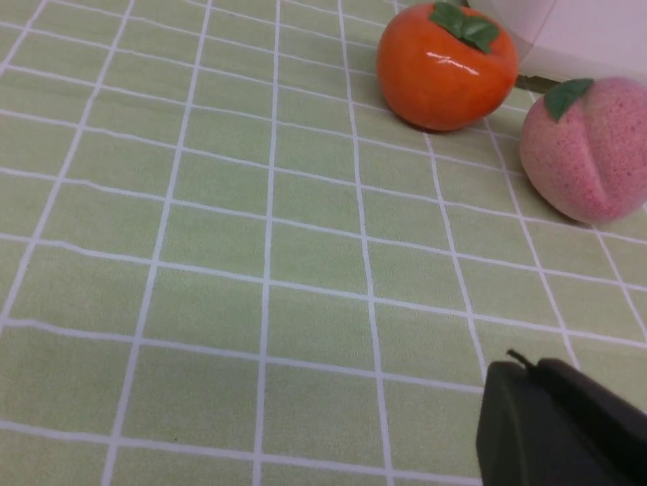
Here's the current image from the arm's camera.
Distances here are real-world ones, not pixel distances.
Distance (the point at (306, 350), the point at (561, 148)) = 182 mm
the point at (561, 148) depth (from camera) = 328 mm
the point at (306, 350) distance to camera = 241 mm
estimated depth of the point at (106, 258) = 243 mm
